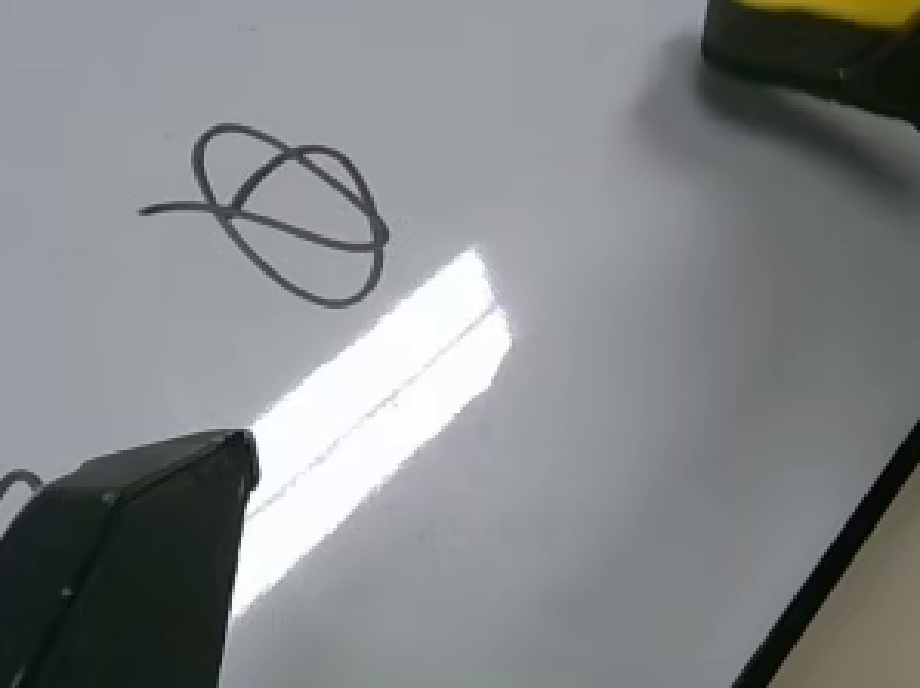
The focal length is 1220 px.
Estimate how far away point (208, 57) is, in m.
0.209
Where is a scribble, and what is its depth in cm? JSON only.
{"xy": [233, 211], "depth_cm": 19.7}
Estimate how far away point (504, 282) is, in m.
0.211
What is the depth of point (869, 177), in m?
0.257
